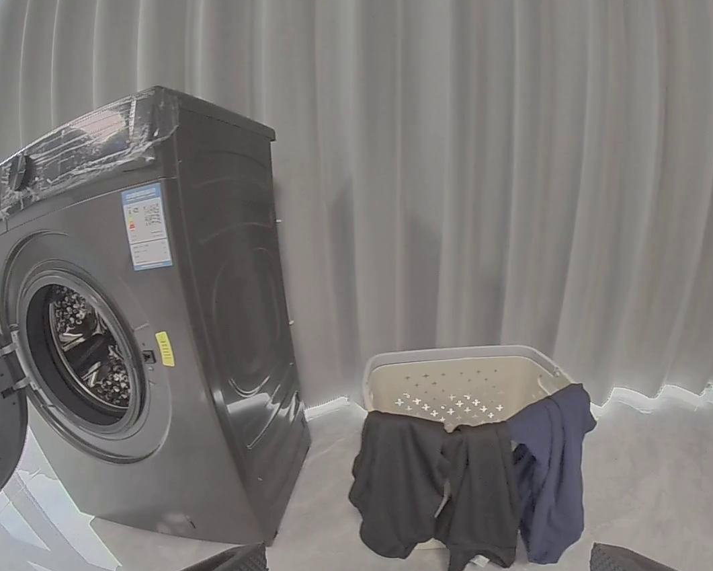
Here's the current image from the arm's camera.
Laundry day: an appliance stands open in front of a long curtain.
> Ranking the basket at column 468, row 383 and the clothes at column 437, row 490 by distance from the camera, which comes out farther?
The basket
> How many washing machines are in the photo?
Just one
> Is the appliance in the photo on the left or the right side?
Left
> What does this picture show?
A dark grey front-loading washing machine with its door open stands beside a pale laundry basket with dark clothes hanging over its edge, in front of a grey curtain.
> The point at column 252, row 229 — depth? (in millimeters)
702 mm
